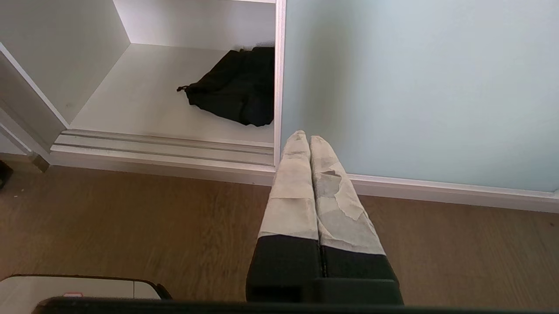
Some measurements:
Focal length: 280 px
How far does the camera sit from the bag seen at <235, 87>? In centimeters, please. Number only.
88.1
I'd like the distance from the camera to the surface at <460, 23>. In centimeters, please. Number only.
45.1
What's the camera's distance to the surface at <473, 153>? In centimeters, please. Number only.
71.1
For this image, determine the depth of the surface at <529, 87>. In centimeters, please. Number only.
54.3
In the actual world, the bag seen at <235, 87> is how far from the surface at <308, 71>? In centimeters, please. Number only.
39.2
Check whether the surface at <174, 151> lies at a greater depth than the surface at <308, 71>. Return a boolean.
True
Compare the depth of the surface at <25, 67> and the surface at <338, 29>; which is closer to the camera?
surface at <338, 29>
